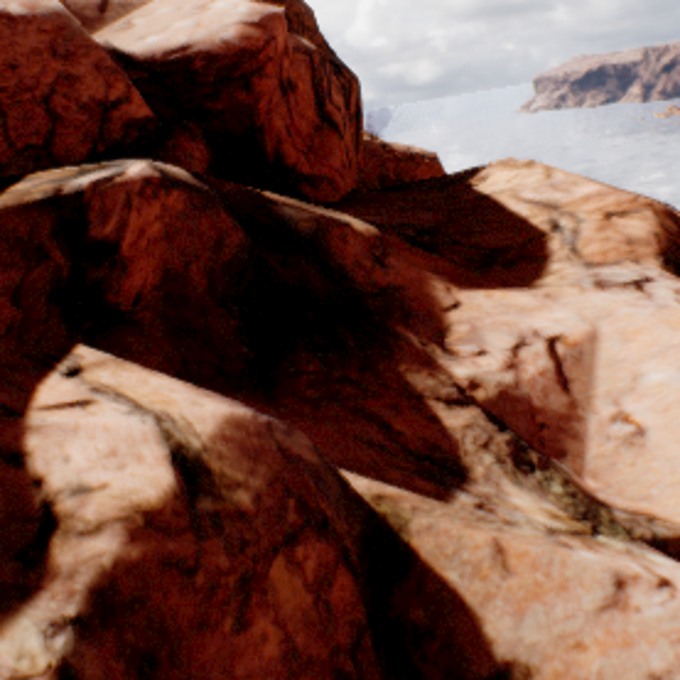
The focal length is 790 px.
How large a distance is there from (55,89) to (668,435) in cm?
1298

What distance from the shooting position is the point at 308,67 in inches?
896

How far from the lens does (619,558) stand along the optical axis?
1001 centimetres

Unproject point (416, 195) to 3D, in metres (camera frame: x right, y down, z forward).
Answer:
(2.22, -4.34, 22.75)

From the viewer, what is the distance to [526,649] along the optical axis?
8942mm

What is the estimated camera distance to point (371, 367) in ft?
43.9

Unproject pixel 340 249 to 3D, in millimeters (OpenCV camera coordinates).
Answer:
(-9, -1896, 15676)

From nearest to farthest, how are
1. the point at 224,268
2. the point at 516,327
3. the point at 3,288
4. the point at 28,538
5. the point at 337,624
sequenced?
the point at 28,538
the point at 337,624
the point at 3,288
the point at 224,268
the point at 516,327

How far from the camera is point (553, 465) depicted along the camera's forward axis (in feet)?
41.3

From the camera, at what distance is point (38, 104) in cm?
1475

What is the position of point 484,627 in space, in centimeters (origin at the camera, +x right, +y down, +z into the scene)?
(156, 304, 906)

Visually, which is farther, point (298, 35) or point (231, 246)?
point (298, 35)

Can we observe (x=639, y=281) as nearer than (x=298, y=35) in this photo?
Yes

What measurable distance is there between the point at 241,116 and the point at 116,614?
14572 mm

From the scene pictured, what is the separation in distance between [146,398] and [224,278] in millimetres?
4595

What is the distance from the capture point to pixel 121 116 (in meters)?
15.7

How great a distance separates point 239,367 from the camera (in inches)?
497

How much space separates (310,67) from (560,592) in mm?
17933

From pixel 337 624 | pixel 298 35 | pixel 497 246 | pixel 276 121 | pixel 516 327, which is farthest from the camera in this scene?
pixel 298 35

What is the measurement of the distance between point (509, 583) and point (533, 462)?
3.18 metres

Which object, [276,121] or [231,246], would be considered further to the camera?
[276,121]

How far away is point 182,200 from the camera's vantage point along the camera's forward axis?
12.6 m

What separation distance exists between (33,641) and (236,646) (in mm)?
1972
